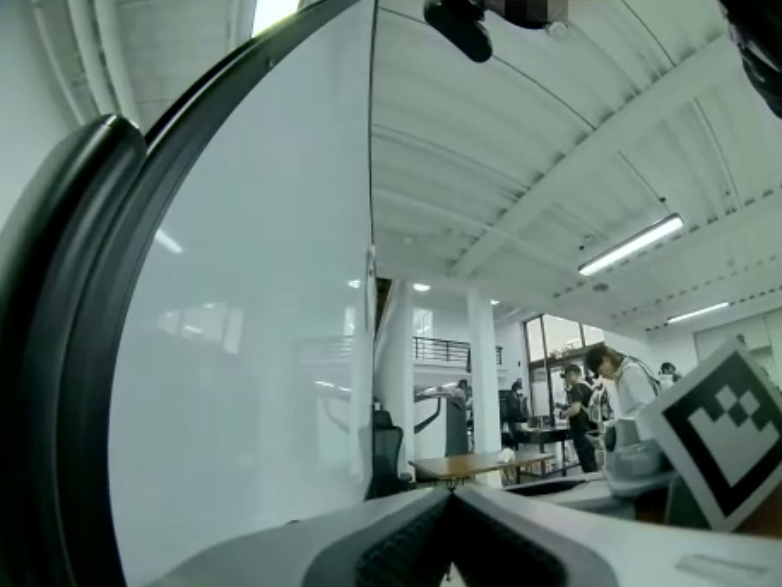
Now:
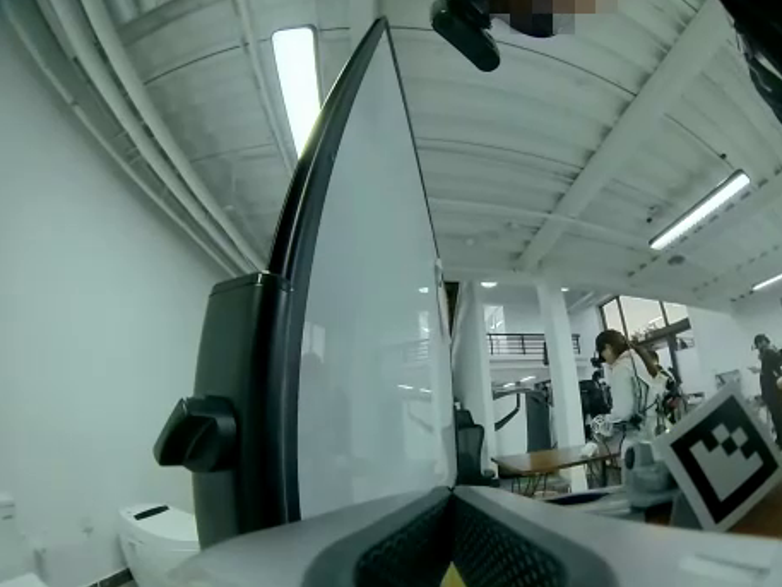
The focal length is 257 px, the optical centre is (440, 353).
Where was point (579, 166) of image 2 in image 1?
[526, 186]
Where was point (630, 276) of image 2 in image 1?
[556, 297]
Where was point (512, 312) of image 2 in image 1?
[440, 318]
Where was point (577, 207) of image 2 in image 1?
[517, 225]
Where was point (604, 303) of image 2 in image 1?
[528, 320]
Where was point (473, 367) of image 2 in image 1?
[396, 368]
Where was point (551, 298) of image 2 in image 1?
[480, 309]
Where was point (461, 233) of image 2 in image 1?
[401, 230]
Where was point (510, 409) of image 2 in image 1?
[430, 413]
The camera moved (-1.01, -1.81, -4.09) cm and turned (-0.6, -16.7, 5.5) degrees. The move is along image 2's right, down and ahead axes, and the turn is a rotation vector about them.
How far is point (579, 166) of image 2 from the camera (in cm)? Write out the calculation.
Same point in image 1: (526, 186)
Lens distortion: too large to triangulate
Estimated depth ≈ 169.7 cm
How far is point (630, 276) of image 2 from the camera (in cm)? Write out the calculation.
Same point in image 1: (556, 297)
Lens distortion: too large to triangulate
Estimated depth ≈ 323.2 cm
